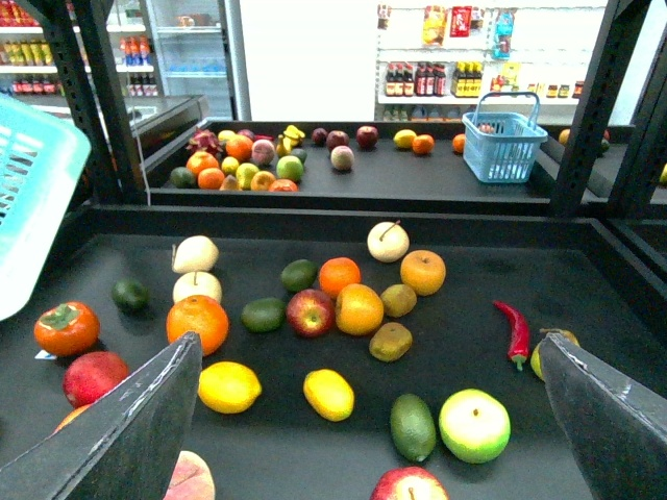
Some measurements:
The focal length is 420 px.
The point at 222,177 nearer to the lens than the lemon located at 230,386? (Y/N) N.
i need the depth for the point at 507,366 639 mm.
Say how far the lemon located at 230,386 is from the smaller yellow oval fruit located at 330,394. 135 mm.
How far away from the viewer does the smaller yellow oval fruit located at 330,394 sit? 556 mm.
At what distance from the camera does the point at 198,160 appear? 1292 mm.
Would the point at 300,182 be more than 710 mm from the camera in this shot? (Y/N) Y.
